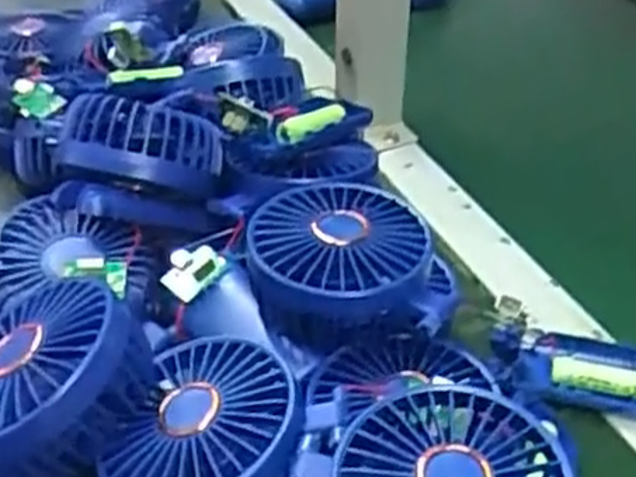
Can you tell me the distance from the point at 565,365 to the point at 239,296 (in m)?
0.178

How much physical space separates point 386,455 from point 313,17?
1.917 ft

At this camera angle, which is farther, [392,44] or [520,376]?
[392,44]

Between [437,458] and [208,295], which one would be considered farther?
[208,295]

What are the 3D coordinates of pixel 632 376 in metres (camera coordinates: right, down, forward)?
(0.164, 0.072, 0.475)

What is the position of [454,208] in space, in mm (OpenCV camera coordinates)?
(93, -21, 625)

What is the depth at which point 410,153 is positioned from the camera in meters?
0.671

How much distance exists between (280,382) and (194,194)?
14.8 cm

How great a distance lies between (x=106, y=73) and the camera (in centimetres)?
57.7

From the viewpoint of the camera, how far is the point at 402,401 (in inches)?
14.14

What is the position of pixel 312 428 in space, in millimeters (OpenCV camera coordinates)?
(-2, 78, 374)

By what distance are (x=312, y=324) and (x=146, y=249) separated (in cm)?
9.7

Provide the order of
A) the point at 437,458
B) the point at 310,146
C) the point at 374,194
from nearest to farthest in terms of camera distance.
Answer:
the point at 437,458
the point at 374,194
the point at 310,146

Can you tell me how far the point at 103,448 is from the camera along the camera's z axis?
1.208 ft

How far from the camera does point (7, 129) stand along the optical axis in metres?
0.615

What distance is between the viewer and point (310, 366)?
43.2 cm

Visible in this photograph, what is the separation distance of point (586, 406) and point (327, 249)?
0.544 feet

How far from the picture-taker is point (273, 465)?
357mm

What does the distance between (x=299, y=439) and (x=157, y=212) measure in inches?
6.91

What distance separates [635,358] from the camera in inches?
19.04

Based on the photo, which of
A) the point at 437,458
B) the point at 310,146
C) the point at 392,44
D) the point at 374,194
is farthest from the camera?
the point at 392,44

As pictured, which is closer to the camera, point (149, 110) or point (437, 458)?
point (437, 458)

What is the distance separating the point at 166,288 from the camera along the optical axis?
46.4cm
